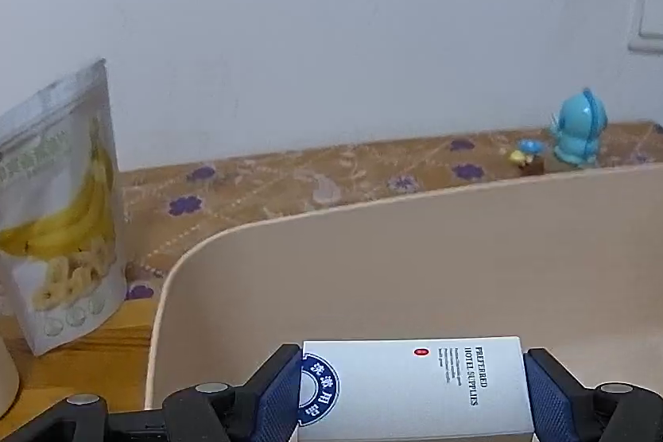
Q1. If the camera moved only as far as the blue toy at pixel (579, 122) is away, would it still fall short of the banana pouch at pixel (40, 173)?
A1. No.

Q2. Relative to the banana pouch, does the blue toy belong to the foreground or the background of the shot?
A2. The background.

Q3. In image terms, which way, right or left, should the gripper shift to go from the banana pouch over to the blue toy?
A3. Right.

Q4. If this photo were turned upside down, would the banana pouch show up to the left or right of the blue toy?
A4. Right.

